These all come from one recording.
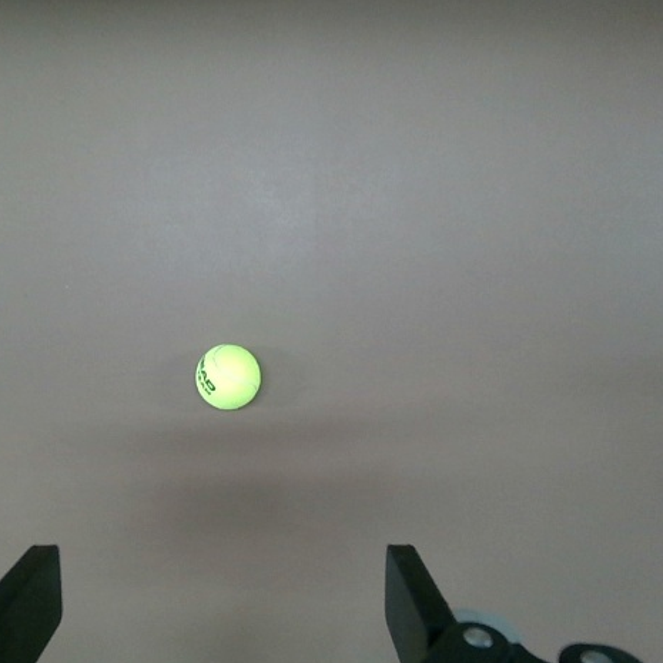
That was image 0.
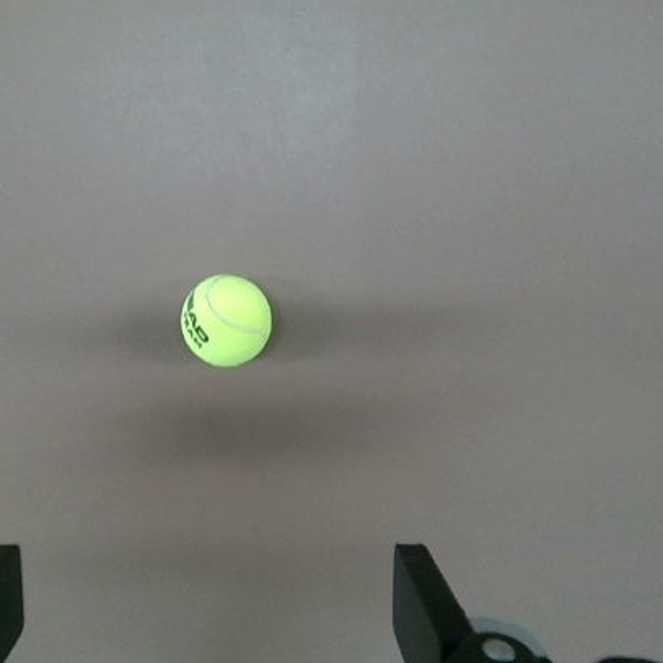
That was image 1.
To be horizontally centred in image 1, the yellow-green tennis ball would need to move right.
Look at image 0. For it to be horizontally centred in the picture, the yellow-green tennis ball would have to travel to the right.
